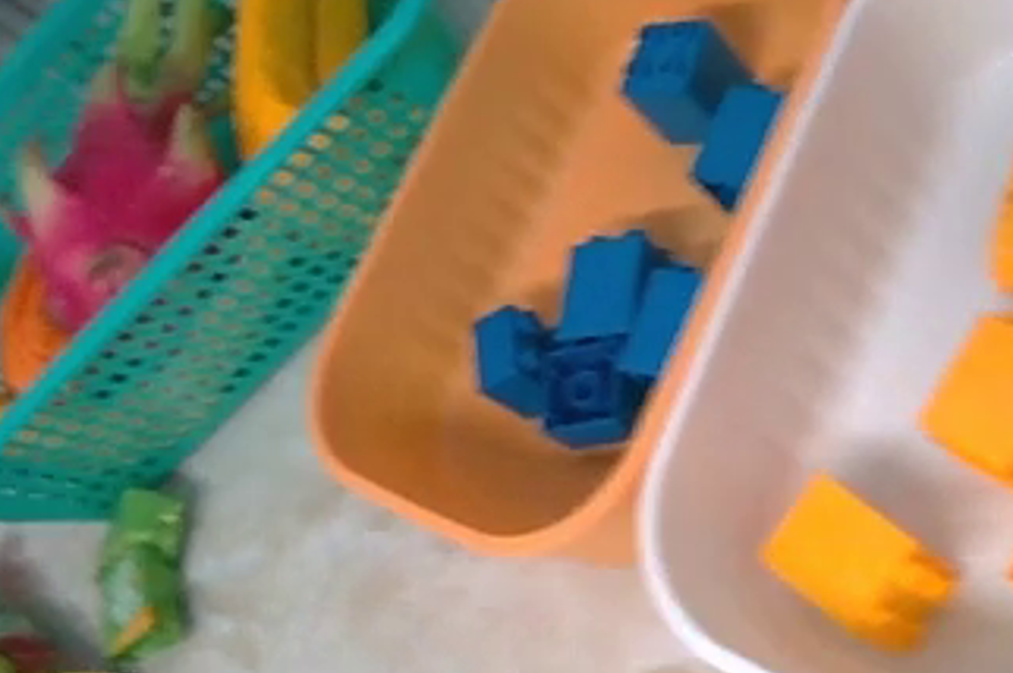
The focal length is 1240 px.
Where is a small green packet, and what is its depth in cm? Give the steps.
Pixel: (143, 567)
Edges: (141, 659), (146, 489)
Span in the image = √((146 − 141)² + (659 − 489)²) = 170 px
True span ≈ 7.5 cm
Depth = focal length × true span / span in the image = 1240 × 7.5 / 170 = 54.7 cm
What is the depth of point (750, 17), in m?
0.494
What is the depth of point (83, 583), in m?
0.595
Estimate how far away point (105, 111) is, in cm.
59.2
